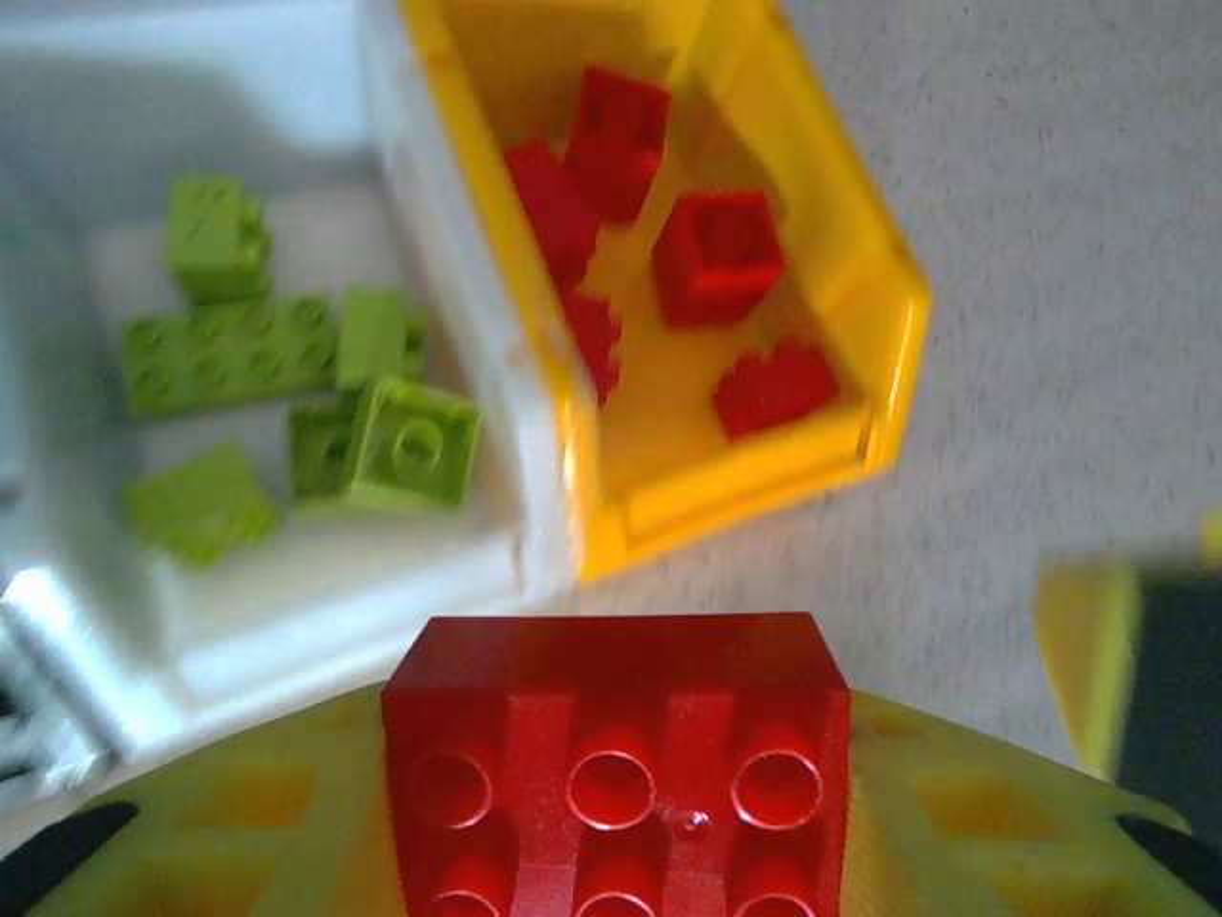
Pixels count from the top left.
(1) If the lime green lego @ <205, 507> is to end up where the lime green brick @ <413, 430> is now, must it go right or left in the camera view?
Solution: Right.
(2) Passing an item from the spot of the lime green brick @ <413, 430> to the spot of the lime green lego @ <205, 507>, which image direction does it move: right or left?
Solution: Left.
